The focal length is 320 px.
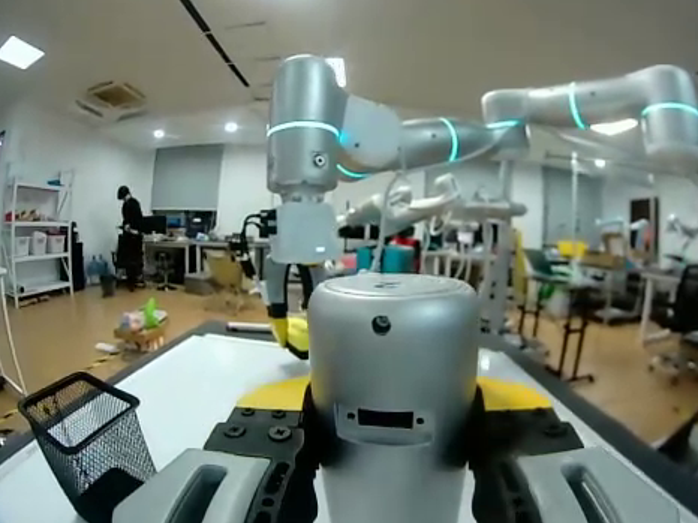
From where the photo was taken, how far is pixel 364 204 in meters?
1.588

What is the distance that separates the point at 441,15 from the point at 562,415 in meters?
2.534

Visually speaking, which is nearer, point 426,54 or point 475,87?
point 426,54

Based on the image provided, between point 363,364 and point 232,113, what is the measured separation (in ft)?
15.431

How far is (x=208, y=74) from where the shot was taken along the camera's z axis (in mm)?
2779

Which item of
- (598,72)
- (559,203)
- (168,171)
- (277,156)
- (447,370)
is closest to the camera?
(447,370)

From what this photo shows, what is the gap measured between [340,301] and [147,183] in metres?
6.125

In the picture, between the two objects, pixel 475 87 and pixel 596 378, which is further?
pixel 475 87

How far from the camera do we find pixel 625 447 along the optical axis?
0.650 feet

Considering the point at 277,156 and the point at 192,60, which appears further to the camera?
the point at 192,60

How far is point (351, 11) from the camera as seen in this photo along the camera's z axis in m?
1.846

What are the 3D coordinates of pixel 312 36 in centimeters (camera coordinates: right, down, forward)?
(-39.6, -190.4, 222.4)

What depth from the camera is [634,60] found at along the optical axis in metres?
1.419

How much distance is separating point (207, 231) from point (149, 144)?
2.108 meters

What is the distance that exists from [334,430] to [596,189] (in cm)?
552.0

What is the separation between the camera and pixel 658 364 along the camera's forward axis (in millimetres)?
1484

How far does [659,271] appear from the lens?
2013 millimetres

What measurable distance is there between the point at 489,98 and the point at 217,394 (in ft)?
2.496

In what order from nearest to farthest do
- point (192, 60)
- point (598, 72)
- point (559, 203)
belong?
1. point (598, 72)
2. point (192, 60)
3. point (559, 203)

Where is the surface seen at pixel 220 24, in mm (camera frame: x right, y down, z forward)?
(-1159, -1891, 1926)

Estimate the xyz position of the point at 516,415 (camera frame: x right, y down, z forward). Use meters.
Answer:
(0.044, 0.044, 0.071)

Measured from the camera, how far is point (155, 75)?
8.524ft

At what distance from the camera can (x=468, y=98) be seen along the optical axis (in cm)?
313.7
